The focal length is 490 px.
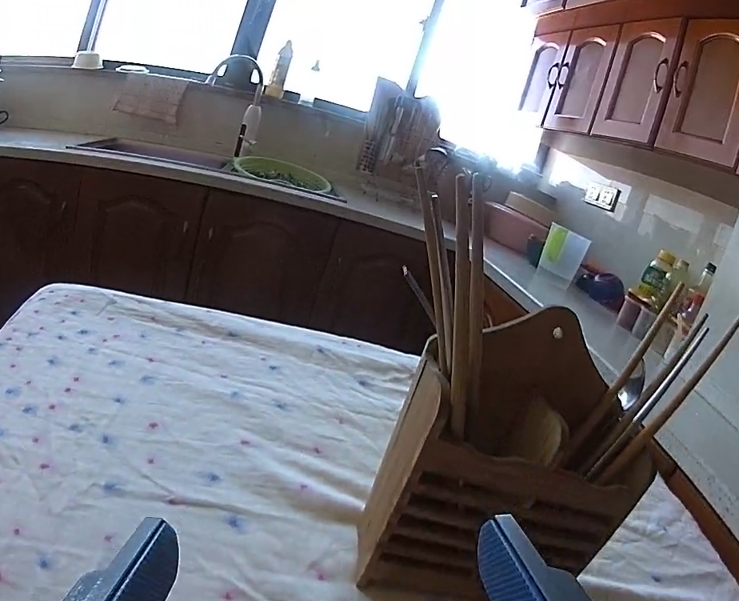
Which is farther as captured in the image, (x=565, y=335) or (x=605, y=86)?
(x=605, y=86)

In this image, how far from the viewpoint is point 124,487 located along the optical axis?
0.868 feet

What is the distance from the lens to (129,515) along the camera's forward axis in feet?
0.805

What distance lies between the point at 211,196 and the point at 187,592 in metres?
1.128

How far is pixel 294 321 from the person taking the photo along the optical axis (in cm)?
136.8

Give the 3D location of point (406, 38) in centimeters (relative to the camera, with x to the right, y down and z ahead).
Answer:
(17.1, -108.3, 182.8)

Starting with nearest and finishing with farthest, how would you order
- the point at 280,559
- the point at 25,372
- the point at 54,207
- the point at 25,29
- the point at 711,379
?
the point at 280,559 → the point at 25,372 → the point at 711,379 → the point at 54,207 → the point at 25,29

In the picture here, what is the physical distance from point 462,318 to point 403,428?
8.3cm

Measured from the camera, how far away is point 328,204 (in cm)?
127.6

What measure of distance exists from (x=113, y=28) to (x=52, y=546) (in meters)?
2.058

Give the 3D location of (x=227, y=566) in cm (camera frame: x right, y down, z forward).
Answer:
(-7.9, 14.7, 23.9)

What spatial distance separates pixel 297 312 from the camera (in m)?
1.361

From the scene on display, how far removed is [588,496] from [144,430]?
0.985 ft

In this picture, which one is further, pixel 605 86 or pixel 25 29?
pixel 25 29

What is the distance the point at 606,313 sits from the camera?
4.096 ft

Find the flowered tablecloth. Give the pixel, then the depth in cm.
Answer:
(156,428), 33.1 cm

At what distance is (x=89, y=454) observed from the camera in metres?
0.278

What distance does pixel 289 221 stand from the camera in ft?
4.183
